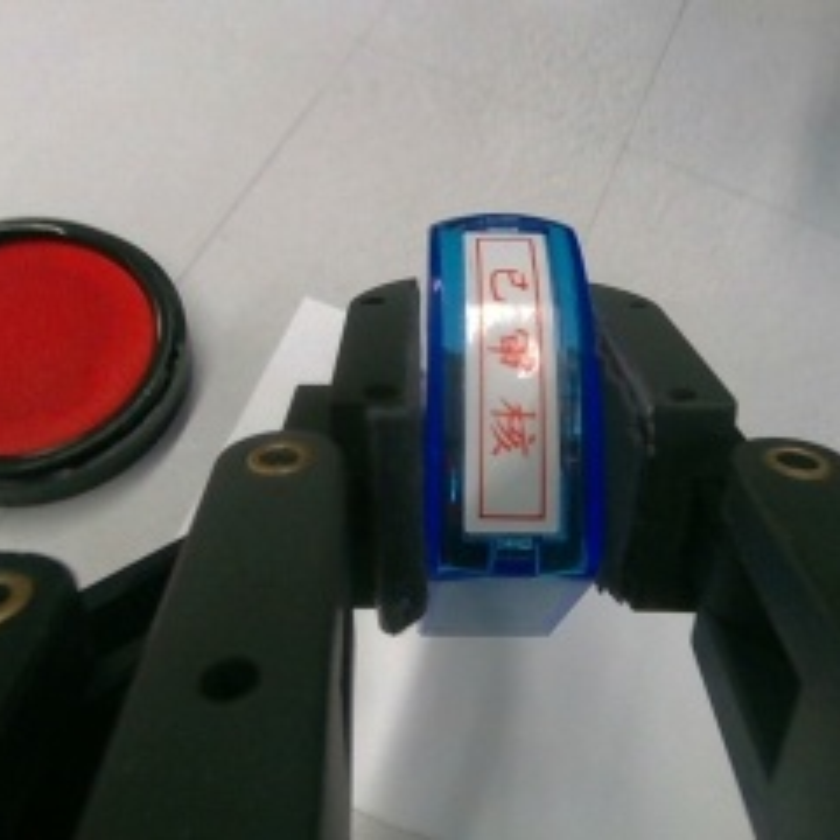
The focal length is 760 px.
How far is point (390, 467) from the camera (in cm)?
8.5
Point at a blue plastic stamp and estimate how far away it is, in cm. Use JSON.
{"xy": [512, 470], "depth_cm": 9.2}
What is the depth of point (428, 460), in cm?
9.2
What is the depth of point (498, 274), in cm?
9.6
